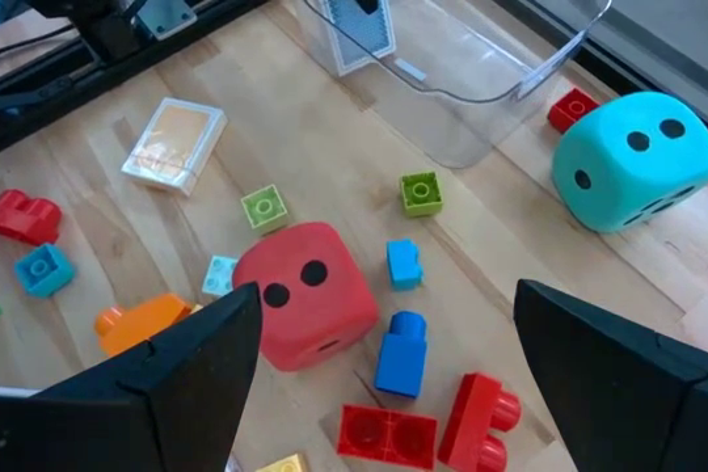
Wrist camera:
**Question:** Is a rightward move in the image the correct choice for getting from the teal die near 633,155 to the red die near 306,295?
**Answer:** no

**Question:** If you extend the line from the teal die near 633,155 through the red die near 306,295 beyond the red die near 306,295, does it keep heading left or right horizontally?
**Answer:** left

